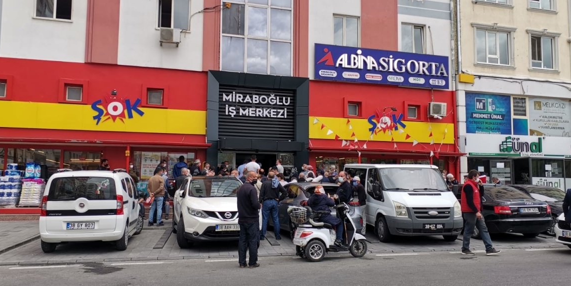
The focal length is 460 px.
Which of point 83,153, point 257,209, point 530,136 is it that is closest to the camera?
point 257,209

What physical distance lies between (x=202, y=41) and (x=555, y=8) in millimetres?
17562

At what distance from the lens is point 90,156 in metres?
16.6

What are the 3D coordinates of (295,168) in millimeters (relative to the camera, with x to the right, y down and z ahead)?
(417, 1020, 18074)

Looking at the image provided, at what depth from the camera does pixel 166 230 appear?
12.9 m

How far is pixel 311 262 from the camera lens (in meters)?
8.95

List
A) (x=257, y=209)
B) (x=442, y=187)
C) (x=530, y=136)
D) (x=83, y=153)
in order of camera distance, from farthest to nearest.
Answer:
(x=530, y=136)
(x=83, y=153)
(x=442, y=187)
(x=257, y=209)

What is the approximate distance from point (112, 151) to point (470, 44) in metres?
16.3

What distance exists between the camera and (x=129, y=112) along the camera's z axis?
16792 mm

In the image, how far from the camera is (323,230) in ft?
30.0

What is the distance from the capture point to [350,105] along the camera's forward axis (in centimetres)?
1945

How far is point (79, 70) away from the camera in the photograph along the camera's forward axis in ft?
54.4

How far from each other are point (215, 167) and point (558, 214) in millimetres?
11305

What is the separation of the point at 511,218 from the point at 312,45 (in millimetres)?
10646

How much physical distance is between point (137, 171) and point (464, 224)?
37.7ft

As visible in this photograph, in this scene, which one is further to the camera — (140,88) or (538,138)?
(538,138)

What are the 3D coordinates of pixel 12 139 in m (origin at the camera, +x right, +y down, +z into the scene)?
(-8.83, -0.11, 14.89)

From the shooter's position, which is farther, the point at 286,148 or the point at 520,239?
the point at 286,148

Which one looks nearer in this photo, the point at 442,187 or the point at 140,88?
the point at 442,187

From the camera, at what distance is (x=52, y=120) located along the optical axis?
52.9 feet

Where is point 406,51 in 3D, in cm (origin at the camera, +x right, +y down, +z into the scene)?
(548, -414, 2051)

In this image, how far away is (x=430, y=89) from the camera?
2045 cm

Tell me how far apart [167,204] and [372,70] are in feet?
33.4
